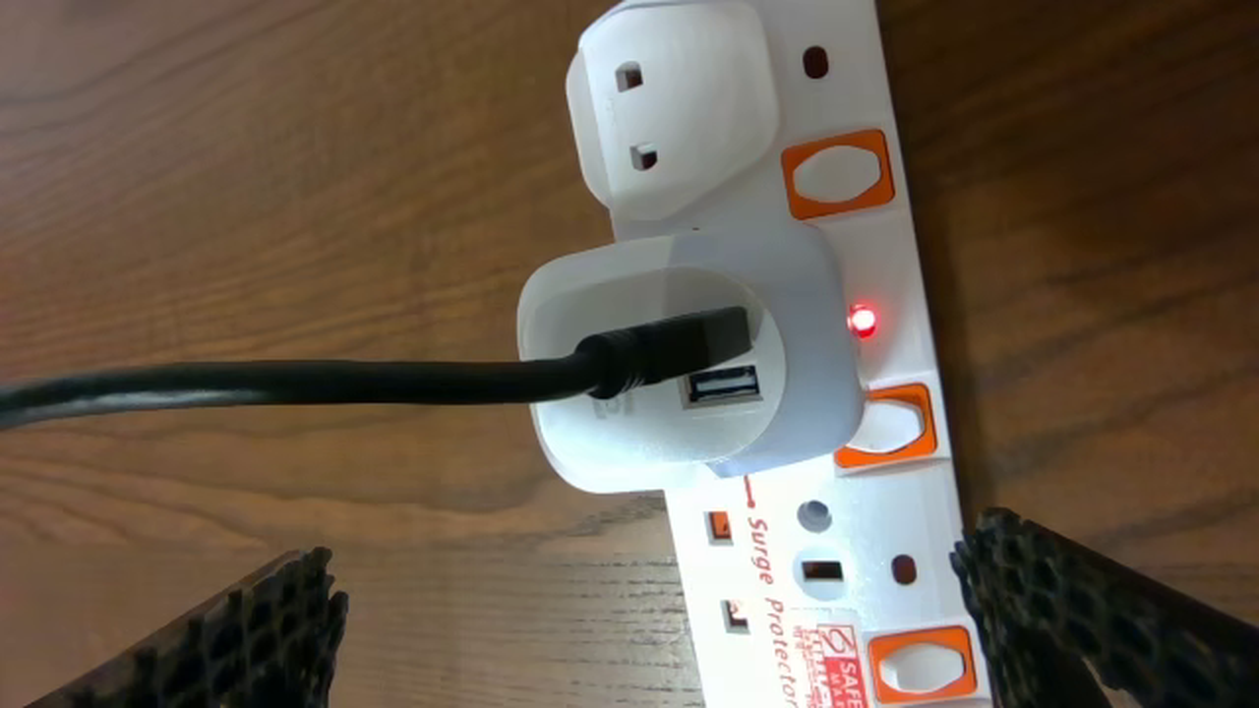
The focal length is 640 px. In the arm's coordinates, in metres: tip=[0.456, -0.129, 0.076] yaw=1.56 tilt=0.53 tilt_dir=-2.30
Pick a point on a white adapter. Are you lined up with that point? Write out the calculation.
White adapter: pixel (758, 413)
Where the gripper would land: (727, 481)
Offset right in the picture ~ 0.015 m
Offset up in the picture ~ 0.023 m
Picture right, in the arm's axes = (cos(yaw), sin(yaw)) = (cos(1.56), sin(1.56)) = (0.011, 1.000)
Picture up, in the arm's axes = (-sin(yaw), cos(yaw)) = (-1.000, 0.011)
Move = offset right * picture right + offset up * picture up = 0.015 * (0.011, 1.000) + 0.023 * (-1.000, 0.011) = (-0.023, 0.015) m
Target = tip + move = (0.456, -0.129) + (-0.023, 0.015) = (0.433, -0.114) m
Length of the move = sqrt((-0.023)**2 + 0.015**2) = 0.027 m
Lined up (within 0.02 m)? 0.027 >= 0.02, so no
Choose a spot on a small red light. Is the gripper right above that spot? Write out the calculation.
Small red light: pixel (868, 323)
Where the gripper would land: (727, 481)
Offset right in the picture ~ 0.030 m
Offset up in the picture ~ 0.037 m
Picture right, in the arm's axes = (cos(yaw), sin(yaw)) = (cos(1.56), sin(1.56)) = (0.011, 1.000)
Picture up, in the arm's axes = (-sin(yaw), cos(yaw)) = (-1.000, 0.011)
Move = offset right * picture right + offset up * picture up = 0.030 * (0.011, 1.000) + 0.037 * (-1.000, 0.011) = (-0.037, 0.030) m
Target = tip + move = (0.456, -0.129) + (-0.037, 0.030) = (0.419, -0.099) m
Length of the move = sqrt((-0.037)**2 + 0.030**2) = 0.048 m
Lined up (within 0.02 m)? 0.048 >= 0.02, so no
